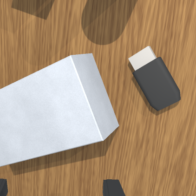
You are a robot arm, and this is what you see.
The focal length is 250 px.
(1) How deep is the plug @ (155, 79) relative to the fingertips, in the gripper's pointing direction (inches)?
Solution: Still 1.8 in.
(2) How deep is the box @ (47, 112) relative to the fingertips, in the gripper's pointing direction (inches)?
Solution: Still 2.0 in.
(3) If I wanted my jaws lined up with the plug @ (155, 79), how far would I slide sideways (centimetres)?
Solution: 7.2 cm right, more or less.
